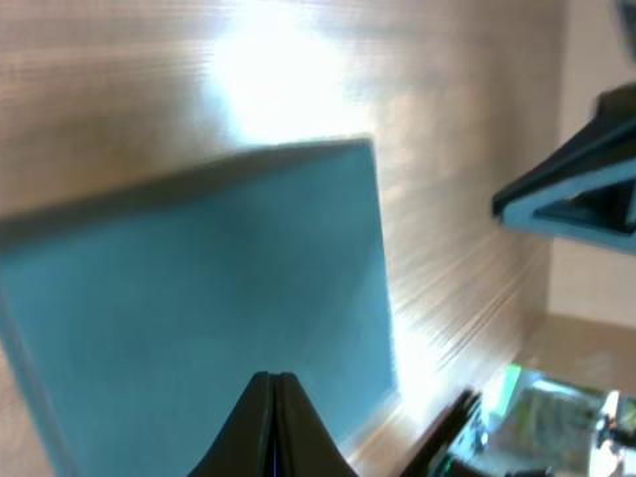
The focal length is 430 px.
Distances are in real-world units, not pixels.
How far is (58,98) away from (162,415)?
0.517 ft

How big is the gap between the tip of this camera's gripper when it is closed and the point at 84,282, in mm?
89

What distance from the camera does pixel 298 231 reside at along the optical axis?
220 mm

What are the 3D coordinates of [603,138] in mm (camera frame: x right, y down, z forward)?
(138, -49, 222)

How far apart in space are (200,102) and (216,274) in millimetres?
127

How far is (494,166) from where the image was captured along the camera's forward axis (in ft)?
2.000

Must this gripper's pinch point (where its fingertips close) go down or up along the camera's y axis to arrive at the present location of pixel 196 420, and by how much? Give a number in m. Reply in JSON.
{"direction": "down", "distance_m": 0.048}

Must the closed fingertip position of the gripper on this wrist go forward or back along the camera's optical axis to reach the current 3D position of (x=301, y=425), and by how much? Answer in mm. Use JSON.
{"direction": "back", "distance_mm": 27}

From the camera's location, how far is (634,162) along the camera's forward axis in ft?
0.674

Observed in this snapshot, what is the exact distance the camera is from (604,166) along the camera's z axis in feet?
0.693

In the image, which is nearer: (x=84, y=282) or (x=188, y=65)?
(x=84, y=282)

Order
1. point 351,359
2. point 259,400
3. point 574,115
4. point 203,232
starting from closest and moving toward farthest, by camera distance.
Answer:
point 259,400
point 203,232
point 351,359
point 574,115

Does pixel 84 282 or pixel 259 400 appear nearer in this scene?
pixel 259 400

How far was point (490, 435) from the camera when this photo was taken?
69.9 cm

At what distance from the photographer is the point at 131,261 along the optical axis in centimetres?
15.5

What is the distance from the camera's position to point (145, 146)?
235 millimetres

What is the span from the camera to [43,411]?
143 millimetres

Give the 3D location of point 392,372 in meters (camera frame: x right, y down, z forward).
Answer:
(0.053, 0.096, 0.314)

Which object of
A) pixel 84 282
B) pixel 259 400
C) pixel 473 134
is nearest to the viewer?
pixel 259 400

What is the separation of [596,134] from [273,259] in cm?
17.3

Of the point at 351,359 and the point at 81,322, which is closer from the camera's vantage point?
the point at 81,322

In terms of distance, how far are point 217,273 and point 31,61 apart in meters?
0.133

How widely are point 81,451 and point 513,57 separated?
2.174 feet

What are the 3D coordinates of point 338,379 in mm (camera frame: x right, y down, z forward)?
(12, 86, 265)

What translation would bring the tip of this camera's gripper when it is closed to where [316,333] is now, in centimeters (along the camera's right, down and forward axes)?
(0.8, 1.9, 14.7)

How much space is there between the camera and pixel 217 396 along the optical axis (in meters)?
0.195
